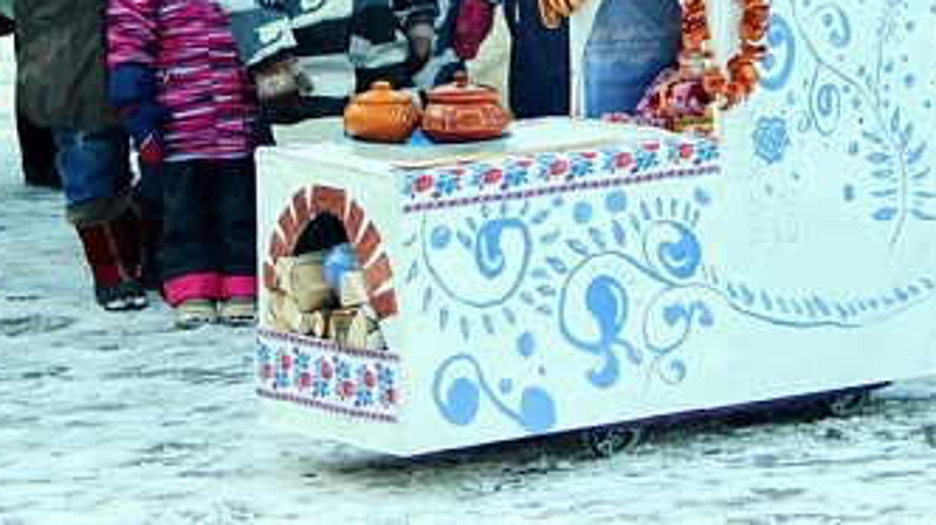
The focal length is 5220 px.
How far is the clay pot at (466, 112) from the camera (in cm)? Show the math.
Edge pixels: (420, 118), (511, 118)
True span ≈ 17.5 cm
Span in pixels = 511 - 420 = 91 px
Distance = focal length × true span / span in pixels = 5220 × 17.5 / 91 = 1003.8 cm
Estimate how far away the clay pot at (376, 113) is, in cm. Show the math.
Edge pixels: (343, 112), (421, 112)
True span ≈ 15.1 cm
Span in pixels = 421 - 343 = 78 px
Distance = focal length × true span / span in pixels = 5220 × 15.1 / 78 = 1010.5 cm
